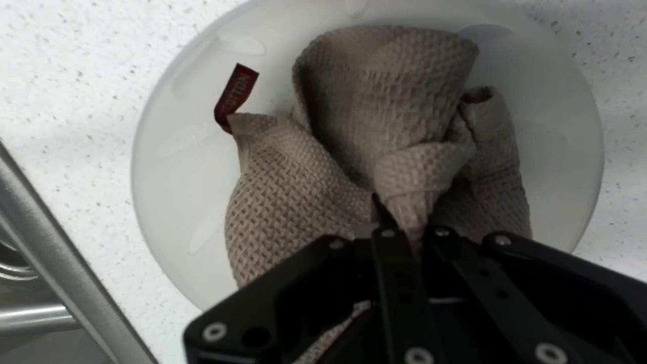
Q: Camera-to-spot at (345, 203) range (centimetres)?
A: Close to 16.2 cm.
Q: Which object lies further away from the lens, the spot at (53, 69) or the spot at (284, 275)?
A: My answer is the spot at (53, 69).
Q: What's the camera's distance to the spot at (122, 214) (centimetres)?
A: Estimated at 27.0 cm.
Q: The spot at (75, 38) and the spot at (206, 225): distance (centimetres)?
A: 12.8 cm or so.
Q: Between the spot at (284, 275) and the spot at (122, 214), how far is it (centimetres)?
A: Looks like 21.6 cm.
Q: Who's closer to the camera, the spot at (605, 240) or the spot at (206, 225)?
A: It's the spot at (206, 225).
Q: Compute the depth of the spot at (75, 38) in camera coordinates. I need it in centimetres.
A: Depth: 20.6 cm.
